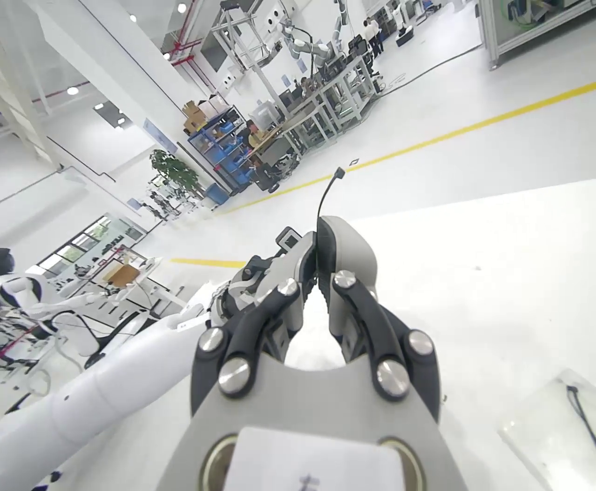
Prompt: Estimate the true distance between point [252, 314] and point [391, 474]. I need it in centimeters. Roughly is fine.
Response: 5 centimeters

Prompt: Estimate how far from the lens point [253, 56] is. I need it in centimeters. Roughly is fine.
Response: 390 centimeters

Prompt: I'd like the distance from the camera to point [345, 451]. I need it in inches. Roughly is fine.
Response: 2 inches

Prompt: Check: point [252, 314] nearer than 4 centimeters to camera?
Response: no

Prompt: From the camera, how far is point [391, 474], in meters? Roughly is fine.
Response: 0.04 meters

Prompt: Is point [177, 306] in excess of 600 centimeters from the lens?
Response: no

